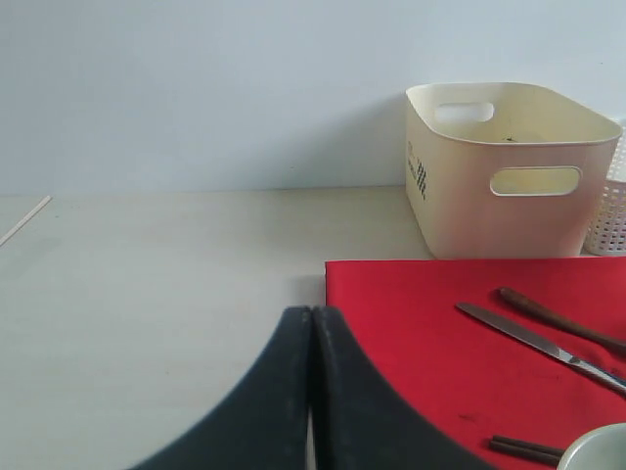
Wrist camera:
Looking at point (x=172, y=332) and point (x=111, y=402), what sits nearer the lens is point (x=111, y=402).
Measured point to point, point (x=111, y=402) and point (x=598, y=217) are 463 mm apart.
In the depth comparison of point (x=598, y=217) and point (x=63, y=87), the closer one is point (x=598, y=217).
